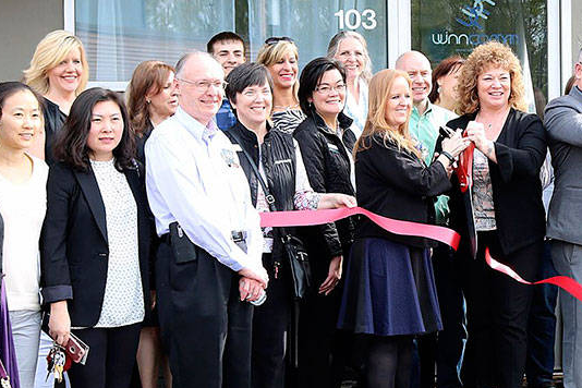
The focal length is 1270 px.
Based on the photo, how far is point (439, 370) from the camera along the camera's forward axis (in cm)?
755

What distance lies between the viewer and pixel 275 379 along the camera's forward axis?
6.53 metres

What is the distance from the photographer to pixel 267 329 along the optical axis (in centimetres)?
642

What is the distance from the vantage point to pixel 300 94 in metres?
6.84

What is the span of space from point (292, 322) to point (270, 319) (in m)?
1.25

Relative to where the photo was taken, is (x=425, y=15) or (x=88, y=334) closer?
(x=88, y=334)

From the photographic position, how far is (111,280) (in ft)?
18.6

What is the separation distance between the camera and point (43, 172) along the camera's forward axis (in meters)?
5.73

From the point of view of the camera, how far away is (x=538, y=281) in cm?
674

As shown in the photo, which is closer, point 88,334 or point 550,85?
point 88,334

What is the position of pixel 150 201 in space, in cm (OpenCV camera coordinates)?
(-61, 3, 572)

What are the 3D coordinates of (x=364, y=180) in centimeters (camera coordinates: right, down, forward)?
(38, -7, 662)

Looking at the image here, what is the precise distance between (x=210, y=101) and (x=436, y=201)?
2.03 metres

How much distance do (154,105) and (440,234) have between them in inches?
63.5

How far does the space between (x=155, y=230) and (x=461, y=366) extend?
313cm

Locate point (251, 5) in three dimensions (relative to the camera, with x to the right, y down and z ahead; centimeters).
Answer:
(-30, -144, 989)

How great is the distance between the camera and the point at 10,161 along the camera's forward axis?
5.62 metres

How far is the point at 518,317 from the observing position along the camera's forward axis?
6691 mm

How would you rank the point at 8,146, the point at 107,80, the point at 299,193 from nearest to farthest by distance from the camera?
the point at 8,146
the point at 299,193
the point at 107,80

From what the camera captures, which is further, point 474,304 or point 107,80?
point 107,80

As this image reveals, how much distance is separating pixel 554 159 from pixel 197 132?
7.05 feet

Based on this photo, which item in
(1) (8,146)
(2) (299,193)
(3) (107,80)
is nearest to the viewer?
(1) (8,146)

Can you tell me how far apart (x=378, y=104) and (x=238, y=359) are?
61.5 inches
